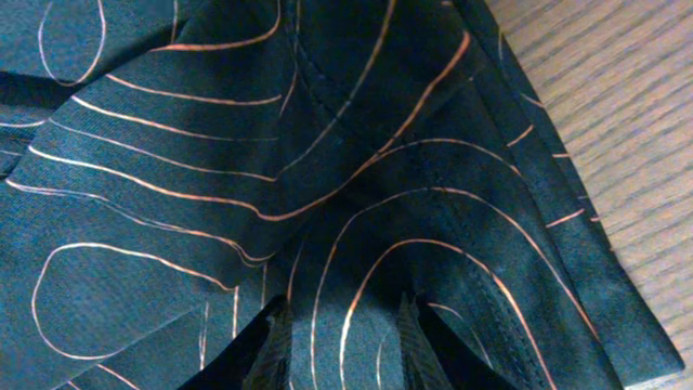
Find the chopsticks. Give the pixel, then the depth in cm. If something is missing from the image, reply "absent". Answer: absent
